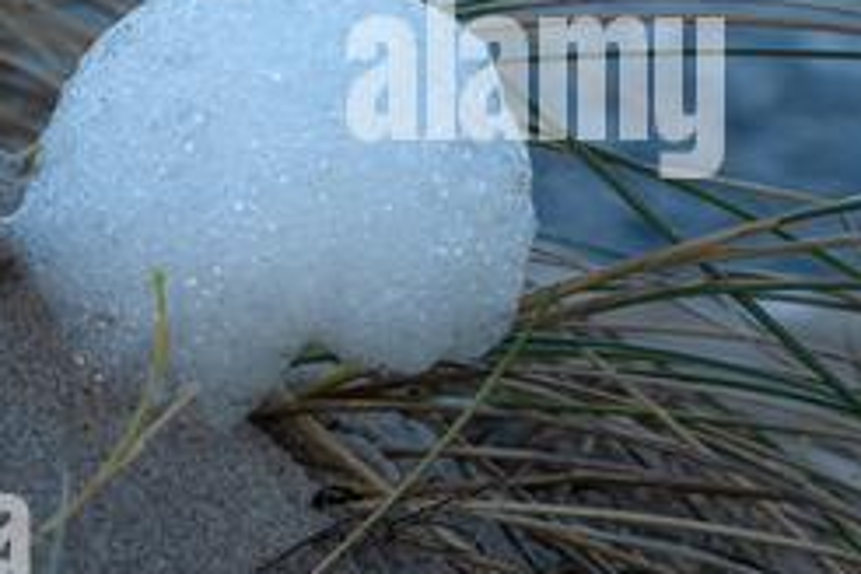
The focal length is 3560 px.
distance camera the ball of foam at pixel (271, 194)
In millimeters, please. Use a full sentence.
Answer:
The ball of foam at pixel (271, 194) lies at roughly 777 mm from the camera.
